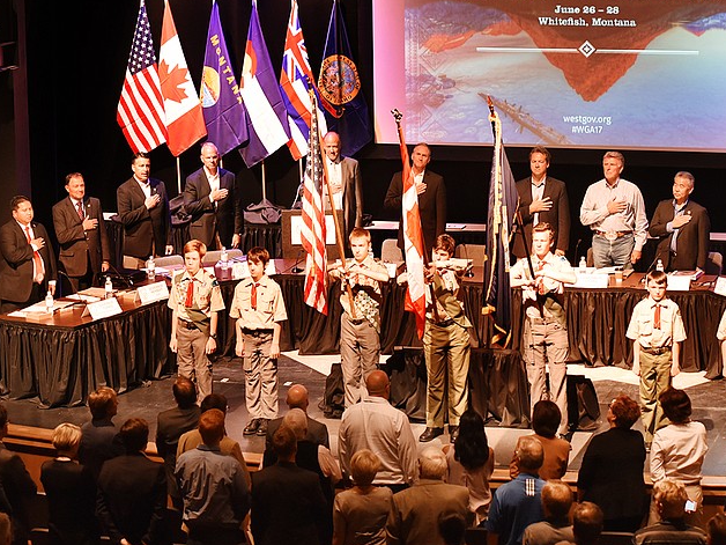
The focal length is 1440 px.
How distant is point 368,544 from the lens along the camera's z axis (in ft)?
25.1

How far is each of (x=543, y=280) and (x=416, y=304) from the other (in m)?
1.02

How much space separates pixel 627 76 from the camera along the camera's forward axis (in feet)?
51.8

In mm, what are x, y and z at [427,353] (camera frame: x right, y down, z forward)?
(511, 644, 11440)

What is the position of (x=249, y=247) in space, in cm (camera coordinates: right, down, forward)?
(-128, -29, 1621)

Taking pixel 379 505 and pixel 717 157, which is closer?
pixel 379 505

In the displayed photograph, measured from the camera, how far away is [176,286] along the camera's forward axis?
1206 cm

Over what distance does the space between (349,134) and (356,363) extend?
513 centimetres

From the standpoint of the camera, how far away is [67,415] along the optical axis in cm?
1233

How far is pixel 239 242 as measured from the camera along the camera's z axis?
14.7m

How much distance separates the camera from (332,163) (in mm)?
14045

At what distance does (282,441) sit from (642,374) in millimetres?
4223

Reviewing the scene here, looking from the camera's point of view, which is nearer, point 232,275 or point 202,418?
point 202,418

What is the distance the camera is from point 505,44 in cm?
1604

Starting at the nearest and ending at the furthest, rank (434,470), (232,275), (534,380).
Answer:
(434,470) → (534,380) → (232,275)

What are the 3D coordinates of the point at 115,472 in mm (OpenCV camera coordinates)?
(-1366, 1102, 7988)

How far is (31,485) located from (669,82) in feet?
31.8

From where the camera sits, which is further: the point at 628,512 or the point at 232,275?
the point at 232,275

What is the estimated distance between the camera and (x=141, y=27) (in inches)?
627

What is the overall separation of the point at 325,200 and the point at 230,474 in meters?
4.80

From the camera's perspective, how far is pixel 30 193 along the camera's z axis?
1602cm

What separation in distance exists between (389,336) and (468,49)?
3924mm

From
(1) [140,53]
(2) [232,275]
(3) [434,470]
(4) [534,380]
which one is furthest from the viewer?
(1) [140,53]
